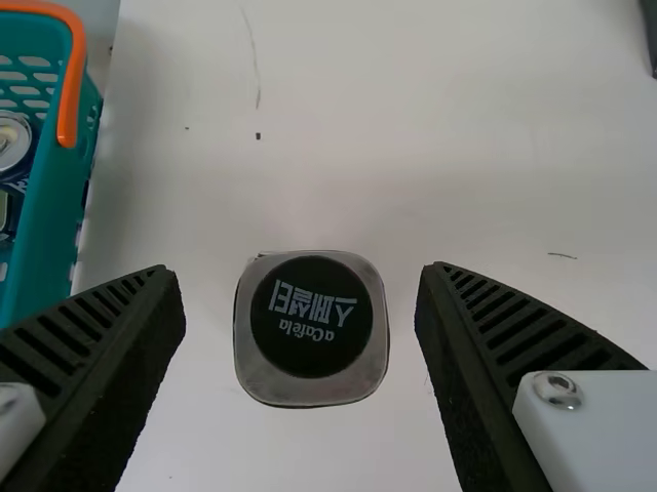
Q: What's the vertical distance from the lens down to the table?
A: The camera is at 29.3 cm.
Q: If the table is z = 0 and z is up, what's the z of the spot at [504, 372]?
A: It's 21.4 cm up.
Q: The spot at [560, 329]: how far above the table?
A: It's 20.8 cm up.
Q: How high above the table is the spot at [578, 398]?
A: It's 22.7 cm up.
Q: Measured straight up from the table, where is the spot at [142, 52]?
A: It's 0.0 cm up.
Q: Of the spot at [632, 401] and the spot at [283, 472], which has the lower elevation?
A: The spot at [283, 472] is lower.
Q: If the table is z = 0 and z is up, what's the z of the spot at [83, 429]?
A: It's 21.9 cm up.
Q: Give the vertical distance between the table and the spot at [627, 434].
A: It's 23.2 cm up.
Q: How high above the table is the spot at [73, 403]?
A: Its height is 21.7 cm.
